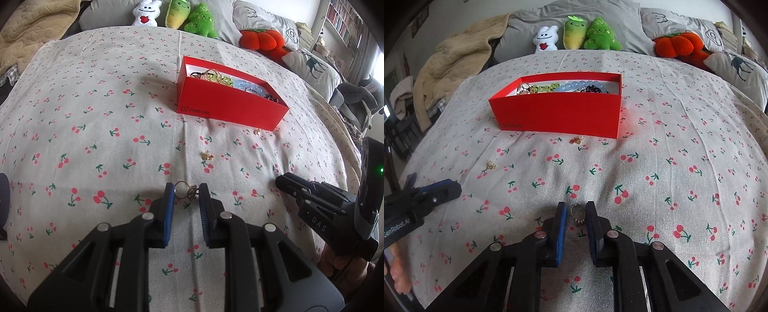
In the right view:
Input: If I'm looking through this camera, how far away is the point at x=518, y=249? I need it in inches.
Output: Maybe 2.5 in.
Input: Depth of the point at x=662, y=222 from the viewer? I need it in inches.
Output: About 3.8 in from the camera.
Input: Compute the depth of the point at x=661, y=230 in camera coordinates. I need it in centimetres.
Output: 9.3 cm from the camera.
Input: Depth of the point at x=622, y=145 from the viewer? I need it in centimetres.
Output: Roughly 15.7 cm.
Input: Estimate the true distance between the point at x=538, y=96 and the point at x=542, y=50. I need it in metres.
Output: Just about 0.583 m.
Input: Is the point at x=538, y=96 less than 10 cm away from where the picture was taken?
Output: No.
